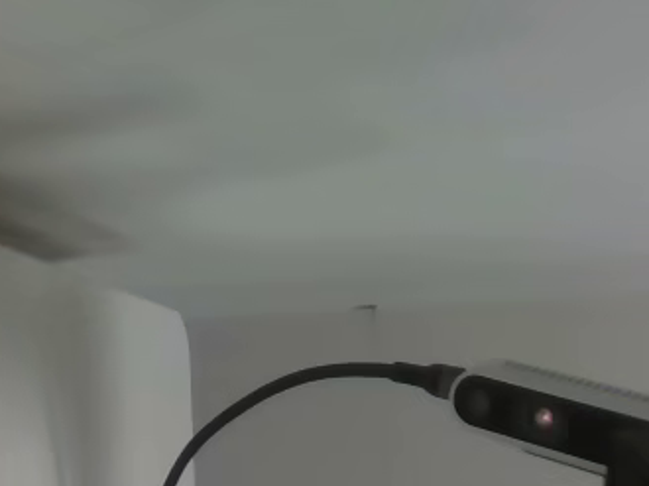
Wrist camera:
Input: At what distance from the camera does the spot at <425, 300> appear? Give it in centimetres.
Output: about 84.3 centimetres
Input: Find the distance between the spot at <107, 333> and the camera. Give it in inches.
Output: about 27.2 inches
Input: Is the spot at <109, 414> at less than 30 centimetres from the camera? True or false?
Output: false
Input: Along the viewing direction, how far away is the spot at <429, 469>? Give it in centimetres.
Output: about 92.8 centimetres
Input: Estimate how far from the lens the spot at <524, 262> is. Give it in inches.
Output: about 28.5 inches
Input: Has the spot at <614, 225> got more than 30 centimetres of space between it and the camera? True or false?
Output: true
